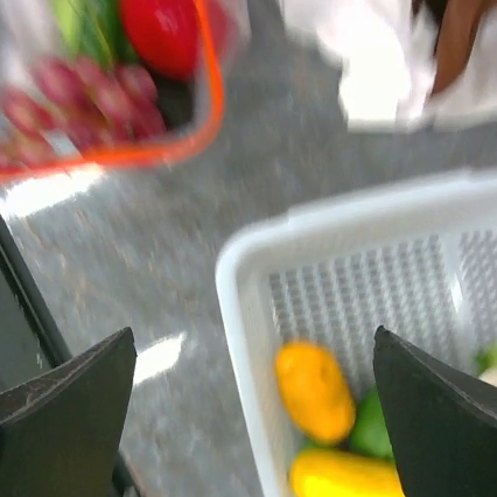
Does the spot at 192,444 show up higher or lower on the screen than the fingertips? Lower.
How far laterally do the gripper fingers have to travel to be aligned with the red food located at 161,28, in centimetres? 5.7 centimetres left.
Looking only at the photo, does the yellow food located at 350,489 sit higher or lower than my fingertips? Lower.
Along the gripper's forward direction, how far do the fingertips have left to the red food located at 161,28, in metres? 0.220 metres.
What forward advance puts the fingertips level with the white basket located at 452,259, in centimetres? 22.0 centimetres.
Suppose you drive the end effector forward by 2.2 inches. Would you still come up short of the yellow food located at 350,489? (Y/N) N.
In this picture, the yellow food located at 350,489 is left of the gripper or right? Right.
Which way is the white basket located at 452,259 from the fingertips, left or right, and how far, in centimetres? 19.1 centimetres right.
